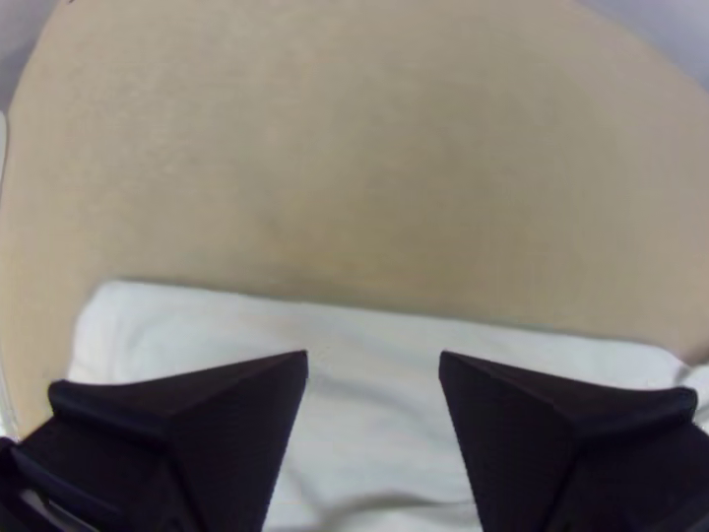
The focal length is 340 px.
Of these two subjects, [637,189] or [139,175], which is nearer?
[139,175]

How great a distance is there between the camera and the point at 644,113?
186 millimetres

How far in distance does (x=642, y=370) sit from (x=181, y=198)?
1.042ft

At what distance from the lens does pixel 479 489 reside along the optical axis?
0.229 feet

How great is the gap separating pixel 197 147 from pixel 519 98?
18.2 centimetres

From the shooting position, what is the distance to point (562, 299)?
0.169 m

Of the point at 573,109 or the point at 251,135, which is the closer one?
the point at 251,135

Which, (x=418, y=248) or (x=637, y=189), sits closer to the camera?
(x=418, y=248)

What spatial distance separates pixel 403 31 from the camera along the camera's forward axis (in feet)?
0.530

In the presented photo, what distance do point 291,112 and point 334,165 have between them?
1.39 inches

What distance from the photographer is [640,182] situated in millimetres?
181

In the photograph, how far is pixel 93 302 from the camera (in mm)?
139

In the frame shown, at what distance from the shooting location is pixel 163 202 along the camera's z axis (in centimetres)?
14.6

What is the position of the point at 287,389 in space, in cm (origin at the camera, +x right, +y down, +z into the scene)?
(-2.0, 3.6, 9.5)

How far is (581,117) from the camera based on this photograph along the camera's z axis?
175 mm

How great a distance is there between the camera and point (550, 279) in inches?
6.63

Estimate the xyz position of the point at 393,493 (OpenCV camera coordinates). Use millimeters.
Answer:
(19, 122, 153)

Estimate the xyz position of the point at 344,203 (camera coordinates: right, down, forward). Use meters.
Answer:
(-0.005, -0.029, 0.156)

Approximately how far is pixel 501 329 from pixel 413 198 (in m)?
0.081

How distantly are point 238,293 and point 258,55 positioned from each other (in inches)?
4.92

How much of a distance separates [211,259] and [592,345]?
8.66 inches
